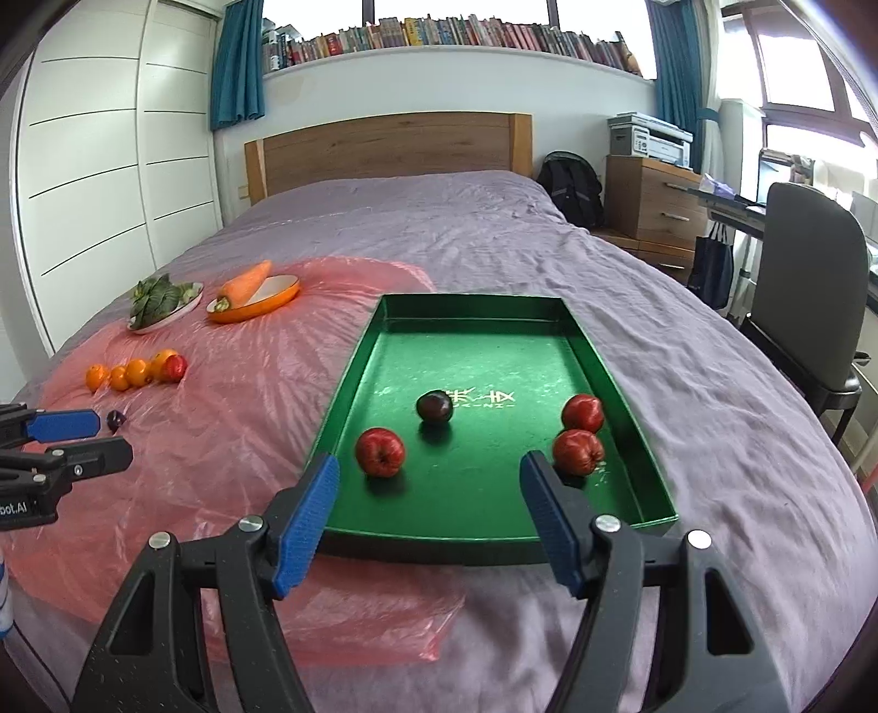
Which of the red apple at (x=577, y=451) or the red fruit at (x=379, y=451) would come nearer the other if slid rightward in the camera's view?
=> The red fruit.
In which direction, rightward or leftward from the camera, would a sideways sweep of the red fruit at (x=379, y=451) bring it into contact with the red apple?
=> Rightward.
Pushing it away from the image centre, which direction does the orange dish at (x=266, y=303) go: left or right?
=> Left.
